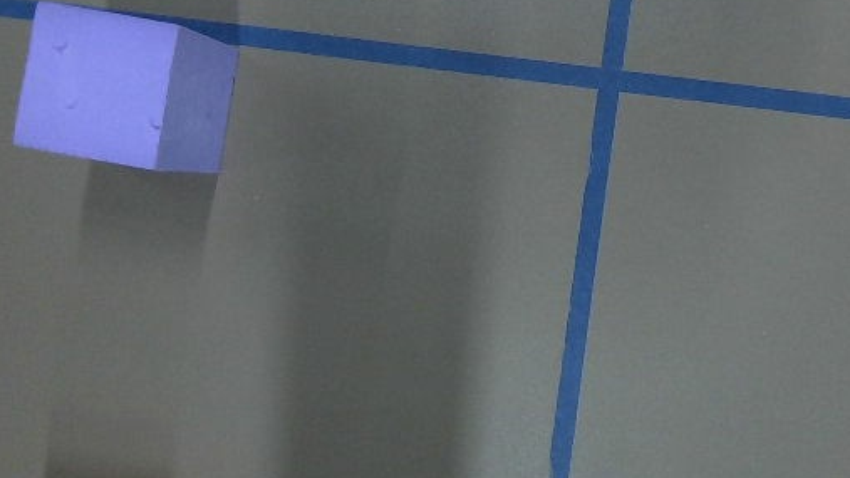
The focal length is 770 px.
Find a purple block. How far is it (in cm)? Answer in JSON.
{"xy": [124, 89], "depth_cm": 31.5}
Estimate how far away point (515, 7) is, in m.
0.370
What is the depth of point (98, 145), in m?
0.315
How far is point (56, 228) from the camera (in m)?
0.377
